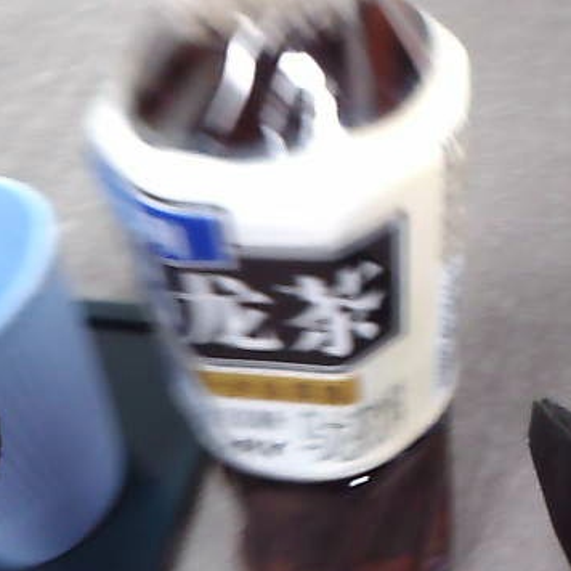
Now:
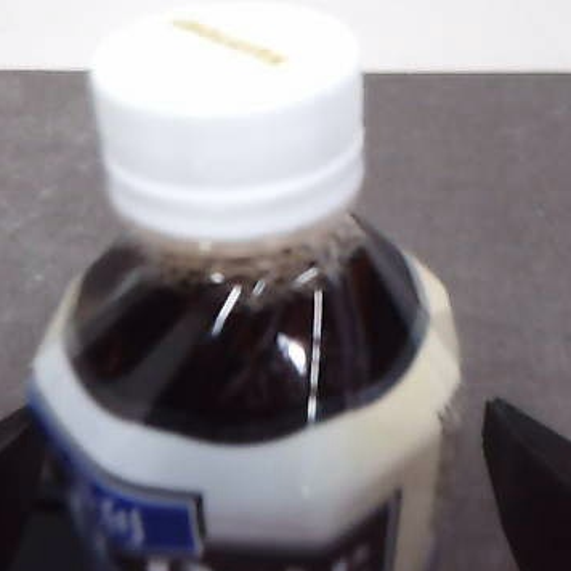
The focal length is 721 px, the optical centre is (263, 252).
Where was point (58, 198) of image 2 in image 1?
hidden
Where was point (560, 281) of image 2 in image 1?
out of view
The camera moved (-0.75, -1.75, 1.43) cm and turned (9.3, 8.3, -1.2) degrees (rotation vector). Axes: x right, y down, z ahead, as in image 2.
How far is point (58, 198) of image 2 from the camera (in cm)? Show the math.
Match in image 1: hidden, so can't triangulate
Depth by eye ≈ 47.1 cm
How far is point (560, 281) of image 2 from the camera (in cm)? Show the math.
Match in image 1: out of view, so can't triangulate
Depth by eye ≈ 37.1 cm
